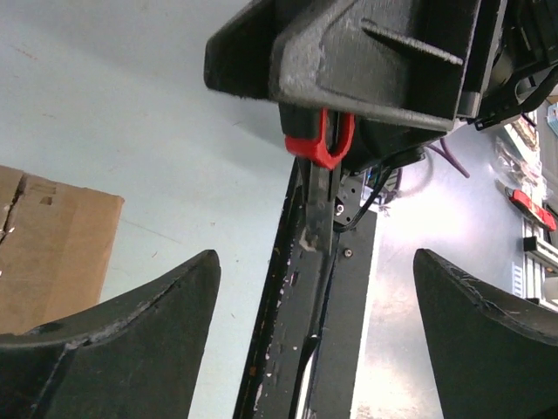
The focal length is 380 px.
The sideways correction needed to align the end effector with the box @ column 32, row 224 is 14.9 centimetres to the left.
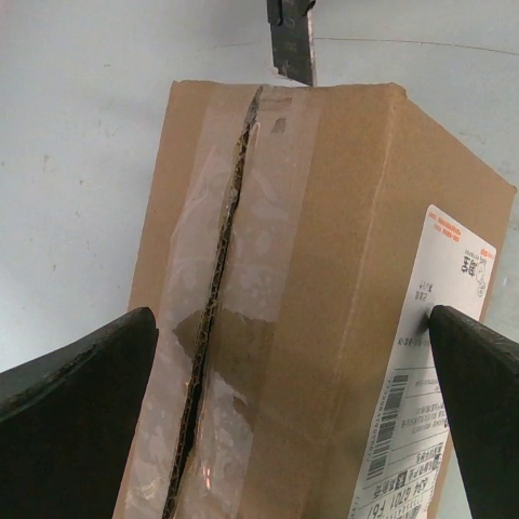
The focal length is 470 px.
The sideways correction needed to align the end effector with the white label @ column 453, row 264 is 5.2 centimetres to the right.
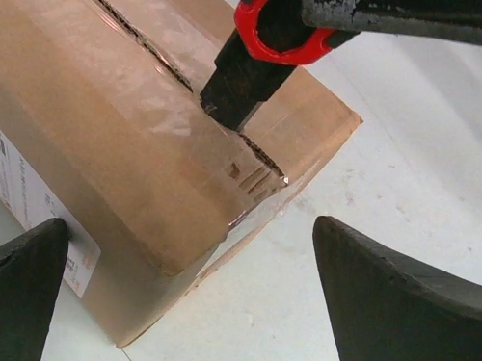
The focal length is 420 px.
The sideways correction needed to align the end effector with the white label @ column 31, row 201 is 6.3 centimetres to the left.
